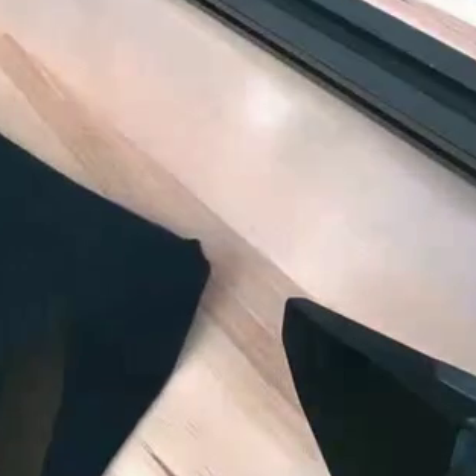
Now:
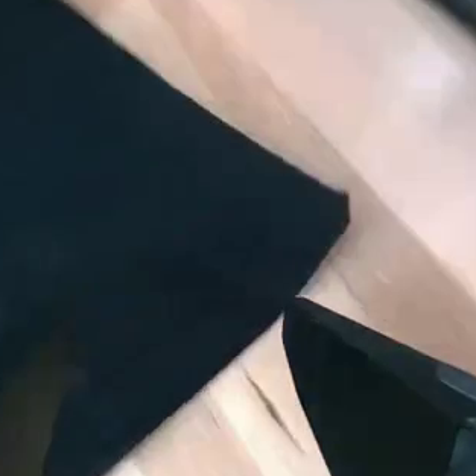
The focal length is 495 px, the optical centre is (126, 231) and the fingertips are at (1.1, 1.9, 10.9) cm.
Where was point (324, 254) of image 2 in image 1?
[198, 303]
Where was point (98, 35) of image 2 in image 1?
out of view
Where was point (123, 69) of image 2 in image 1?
out of view
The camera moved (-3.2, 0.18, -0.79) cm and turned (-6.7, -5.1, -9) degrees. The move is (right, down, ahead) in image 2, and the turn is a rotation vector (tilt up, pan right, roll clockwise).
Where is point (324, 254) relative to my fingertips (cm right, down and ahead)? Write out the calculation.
In image 1: (198, 303)
Lens distortion: small
Corrected for the turn = (198, 303) rotated by (6.7, 5.1, 9) degrees = (235, 259)
Parallax in x = 235 - 324 = -89 px
Pixels from centre = 235 - 126 = 109 px
Depth = (focal length * move right - pixels from centre * move ahead) / parallax = (495 * (-3.2) - 109 * (-0.79)) / (-89) = (-1584 - (-86.11)) / (-89) = -1497.89 / (-89) = 16.8 cm
Right of the camera = (x - centre x) * depth / focal length = (324 - 126) * 16.8 / 495 = 6.7 cm
Down from the camera = (y - centre y) * depth / focal length = (254 - 231) * 16.8 / 495 = 0.8 cm
From the fingertips = (right, down, depth) - fingertips = (6.7, 0.8, 16.8) - (1.1, 1.9, 10.9) = (5.6, -1.1, 5.9) cm
Would closing now pinch that exact spot? no
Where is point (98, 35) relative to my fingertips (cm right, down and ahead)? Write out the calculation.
In image 1: out of view, so can't triangulate
Estimated depth ≈ 22.6 cm
Right of the camera = (x - centre x) * depth / focal length = (98 - 126) * 22.6 / 495 = -1.3 cm
Down from the camera = (y - centre y) * depth / focal length = (35 - 231) * 22.6 / 495 = -8.9 cm
From the fingertips = (right, down, depth) - fingertips = (-1.3, -8.9, 22.6) - (1.1, 1.9, 10.9) = (-2.4, -10.8, 11.7) cm
Would closing now pinch that exact spot? no
